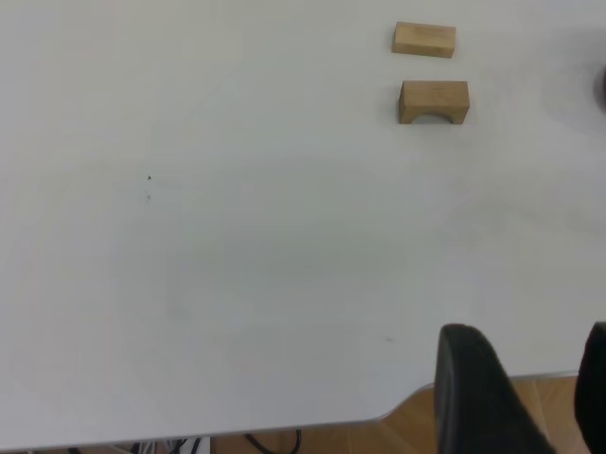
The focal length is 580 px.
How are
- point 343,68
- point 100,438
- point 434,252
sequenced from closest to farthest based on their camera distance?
point 100,438 → point 434,252 → point 343,68

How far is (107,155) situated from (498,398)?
533 mm

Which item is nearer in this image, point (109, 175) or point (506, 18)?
point (109, 175)

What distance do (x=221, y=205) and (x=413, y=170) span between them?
0.602 ft

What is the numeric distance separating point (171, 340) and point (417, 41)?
0.384m

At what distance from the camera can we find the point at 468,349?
4.34 inches

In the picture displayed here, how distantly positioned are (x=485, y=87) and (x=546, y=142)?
3.30 inches

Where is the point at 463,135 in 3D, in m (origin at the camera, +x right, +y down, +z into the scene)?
(0.149, -0.095, 0.564)

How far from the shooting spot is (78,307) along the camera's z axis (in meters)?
0.497

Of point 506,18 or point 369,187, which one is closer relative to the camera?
point 369,187

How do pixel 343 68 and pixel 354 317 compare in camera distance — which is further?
pixel 343 68

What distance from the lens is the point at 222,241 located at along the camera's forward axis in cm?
52.1

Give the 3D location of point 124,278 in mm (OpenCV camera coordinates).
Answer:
(-161, 39, 508)

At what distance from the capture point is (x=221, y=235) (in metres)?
0.523

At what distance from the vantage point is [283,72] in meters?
0.604

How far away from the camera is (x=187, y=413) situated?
0.457 metres

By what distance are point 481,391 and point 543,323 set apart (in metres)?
0.422

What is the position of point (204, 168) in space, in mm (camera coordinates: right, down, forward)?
(-101, -62, 555)

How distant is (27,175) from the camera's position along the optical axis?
55.7 cm

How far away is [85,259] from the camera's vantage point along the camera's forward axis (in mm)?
517

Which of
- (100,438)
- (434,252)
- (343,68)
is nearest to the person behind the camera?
(100,438)

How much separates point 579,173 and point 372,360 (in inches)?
10.40

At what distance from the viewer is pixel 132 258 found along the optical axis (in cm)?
51.6
